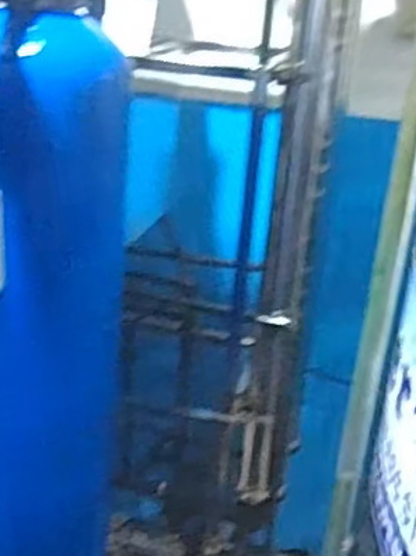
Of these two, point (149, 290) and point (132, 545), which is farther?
point (132, 545)

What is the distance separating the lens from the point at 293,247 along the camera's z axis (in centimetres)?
162.0

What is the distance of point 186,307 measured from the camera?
1.860m

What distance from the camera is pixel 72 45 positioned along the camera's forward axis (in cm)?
107.9

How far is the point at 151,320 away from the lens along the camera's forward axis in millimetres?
1931

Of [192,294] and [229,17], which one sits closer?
[192,294]

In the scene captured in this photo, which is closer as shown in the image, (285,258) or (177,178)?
(285,258)

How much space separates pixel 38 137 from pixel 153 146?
0.835 metres

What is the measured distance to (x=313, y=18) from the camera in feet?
4.718

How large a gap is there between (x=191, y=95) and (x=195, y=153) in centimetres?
13.8

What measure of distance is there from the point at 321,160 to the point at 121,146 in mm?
512

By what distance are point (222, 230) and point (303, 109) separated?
581 millimetres

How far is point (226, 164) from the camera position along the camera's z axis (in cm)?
197.3

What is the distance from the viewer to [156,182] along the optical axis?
6.397ft

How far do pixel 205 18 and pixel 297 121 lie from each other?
0.714 m

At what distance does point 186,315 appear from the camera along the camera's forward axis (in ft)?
6.092

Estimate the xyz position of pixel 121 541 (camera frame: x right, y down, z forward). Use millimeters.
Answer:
(-239, 726, 2186)

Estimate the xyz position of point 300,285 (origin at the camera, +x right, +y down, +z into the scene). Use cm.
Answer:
(18.4, 1.5, 163.7)

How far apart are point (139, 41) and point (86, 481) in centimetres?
85.0

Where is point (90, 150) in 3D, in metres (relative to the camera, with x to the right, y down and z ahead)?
(-0.162, -0.174, 1.120)

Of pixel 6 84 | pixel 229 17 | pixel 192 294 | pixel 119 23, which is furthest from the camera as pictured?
pixel 229 17

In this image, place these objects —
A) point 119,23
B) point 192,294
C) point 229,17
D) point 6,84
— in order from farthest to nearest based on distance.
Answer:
point 229,17, point 192,294, point 119,23, point 6,84

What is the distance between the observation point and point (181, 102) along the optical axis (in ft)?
6.205
